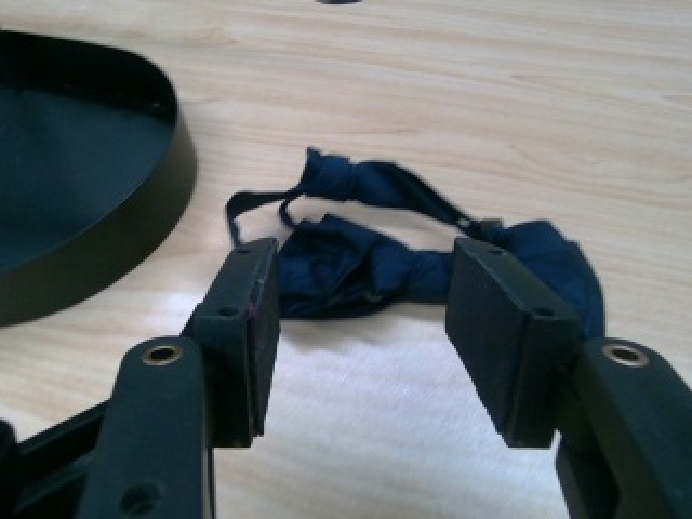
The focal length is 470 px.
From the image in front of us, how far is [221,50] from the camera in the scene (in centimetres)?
29.3

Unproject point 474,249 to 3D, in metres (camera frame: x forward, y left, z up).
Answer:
(0.094, -0.025, 0.002)

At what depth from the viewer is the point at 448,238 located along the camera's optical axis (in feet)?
0.639

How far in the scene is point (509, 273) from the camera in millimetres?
86

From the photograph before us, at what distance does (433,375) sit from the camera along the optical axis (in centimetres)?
15.9

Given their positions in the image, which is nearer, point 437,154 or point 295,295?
point 295,295

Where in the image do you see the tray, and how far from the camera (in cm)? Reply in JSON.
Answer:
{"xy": [31, 277], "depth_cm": 15.8}

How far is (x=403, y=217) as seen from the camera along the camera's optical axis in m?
0.202

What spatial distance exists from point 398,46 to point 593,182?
0.475 ft

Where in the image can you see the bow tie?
(377, 254)

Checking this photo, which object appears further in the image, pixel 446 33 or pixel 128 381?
pixel 446 33

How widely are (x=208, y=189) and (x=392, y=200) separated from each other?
9.0 cm

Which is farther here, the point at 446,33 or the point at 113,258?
the point at 446,33

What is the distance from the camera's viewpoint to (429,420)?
149mm

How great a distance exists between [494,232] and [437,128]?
0.281 feet

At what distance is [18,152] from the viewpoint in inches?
9.22

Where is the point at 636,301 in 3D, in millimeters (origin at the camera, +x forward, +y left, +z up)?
(174, -105, -15)

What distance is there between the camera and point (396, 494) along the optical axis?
0.137 metres

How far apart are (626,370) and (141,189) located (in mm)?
163
